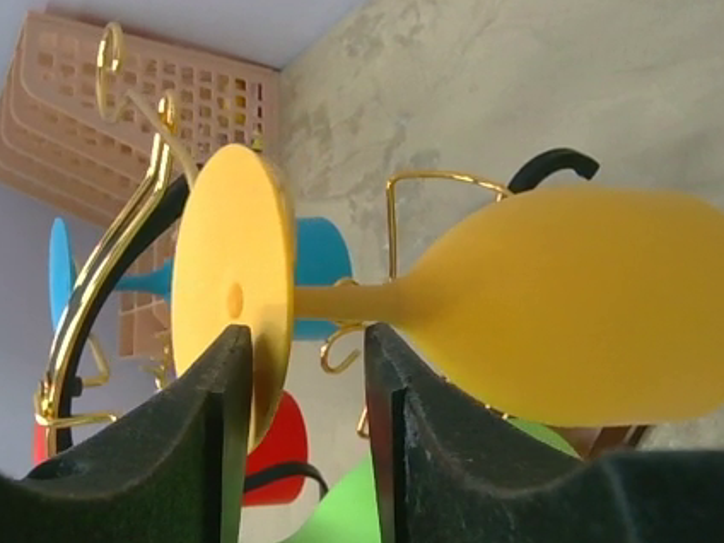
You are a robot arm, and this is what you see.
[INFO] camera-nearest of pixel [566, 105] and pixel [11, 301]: Pixel [566, 105]
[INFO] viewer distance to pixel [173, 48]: 27.3 in
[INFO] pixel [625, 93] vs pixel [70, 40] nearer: Pixel [625, 93]
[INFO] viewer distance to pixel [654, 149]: 14.7 in
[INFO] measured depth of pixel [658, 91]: 14.7 in
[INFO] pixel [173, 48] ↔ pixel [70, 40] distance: 4.1 in
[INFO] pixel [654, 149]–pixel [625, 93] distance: 1.6 in
